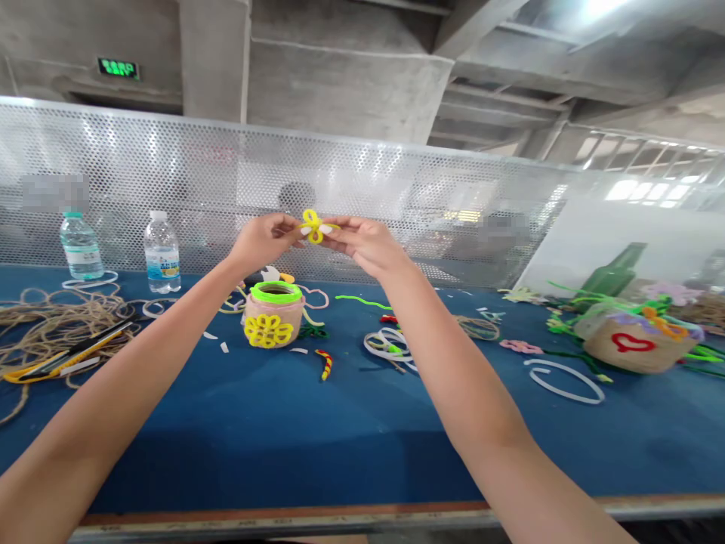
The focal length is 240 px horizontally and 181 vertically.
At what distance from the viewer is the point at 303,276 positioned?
74.7 cm

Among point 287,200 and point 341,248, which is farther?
point 287,200

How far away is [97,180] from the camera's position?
1.492 feet

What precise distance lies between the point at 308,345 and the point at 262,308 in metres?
0.129

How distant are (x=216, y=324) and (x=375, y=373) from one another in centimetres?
28.1

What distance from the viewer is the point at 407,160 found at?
70.9 centimetres

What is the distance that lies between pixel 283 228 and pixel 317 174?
1.570 ft

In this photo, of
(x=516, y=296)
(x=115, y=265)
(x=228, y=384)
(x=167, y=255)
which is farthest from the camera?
(x=516, y=296)

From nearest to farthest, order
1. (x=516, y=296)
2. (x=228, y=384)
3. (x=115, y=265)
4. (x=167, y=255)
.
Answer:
(x=228, y=384) < (x=167, y=255) < (x=115, y=265) < (x=516, y=296)

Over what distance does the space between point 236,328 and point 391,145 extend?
0.718 metres

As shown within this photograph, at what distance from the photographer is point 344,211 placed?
0.732 metres

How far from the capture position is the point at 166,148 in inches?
21.20

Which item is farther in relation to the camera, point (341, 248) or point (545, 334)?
point (545, 334)

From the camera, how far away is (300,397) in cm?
27.0

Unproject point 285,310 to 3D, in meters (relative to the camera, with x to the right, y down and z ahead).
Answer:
(-0.108, 0.073, 0.328)

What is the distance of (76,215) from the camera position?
0.394 m

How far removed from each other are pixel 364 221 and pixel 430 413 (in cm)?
30.6

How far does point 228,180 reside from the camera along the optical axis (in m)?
0.579

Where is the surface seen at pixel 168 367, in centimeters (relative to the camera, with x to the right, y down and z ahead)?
(-17.4, 11.7, 17.7)

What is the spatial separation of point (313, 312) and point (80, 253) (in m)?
0.591

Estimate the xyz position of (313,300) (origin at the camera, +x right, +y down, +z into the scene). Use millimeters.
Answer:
(-121, 94, 593)

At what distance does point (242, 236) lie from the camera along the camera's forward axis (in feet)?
0.829

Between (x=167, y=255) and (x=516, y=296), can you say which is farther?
(x=516, y=296)
